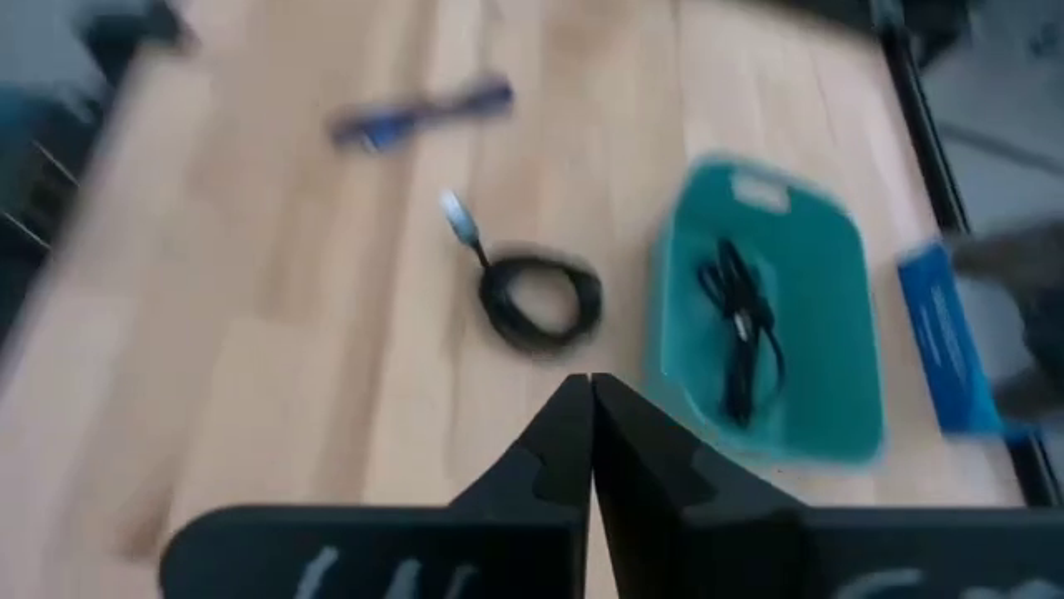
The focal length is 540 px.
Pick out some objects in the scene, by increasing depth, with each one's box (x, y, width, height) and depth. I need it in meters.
1. black bundled cable: [441, 191, 161, 163], 0.353 m
2. blue screwdriver: [331, 77, 183, 76], 0.390 m
3. black coiled cable: [697, 240, 88, 188], 0.402 m
4. teal plastic bin: [645, 160, 239, 304], 0.421 m
5. blue box: [898, 243, 133, 193], 0.436 m

